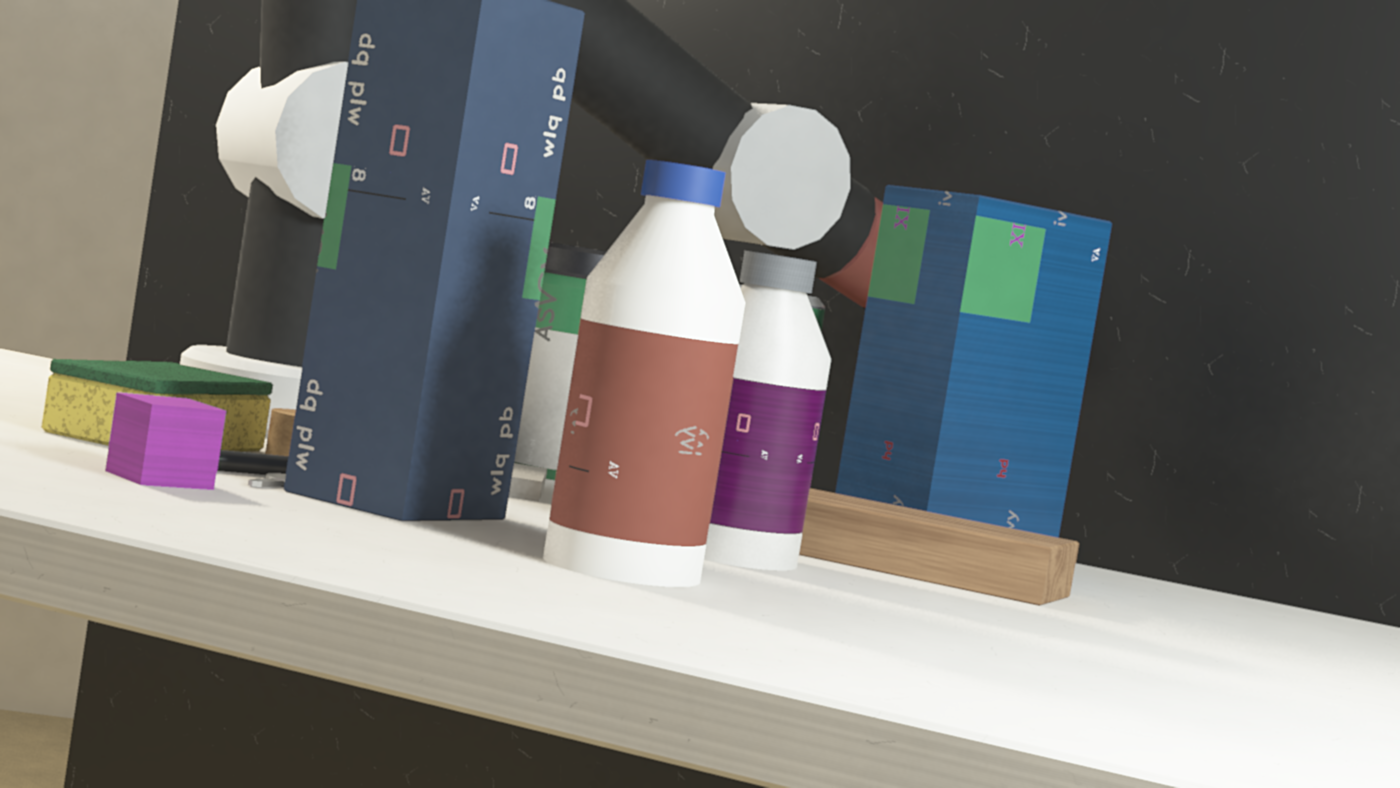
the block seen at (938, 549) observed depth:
0.999m
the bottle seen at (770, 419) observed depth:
0.952m
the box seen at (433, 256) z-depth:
0.922m
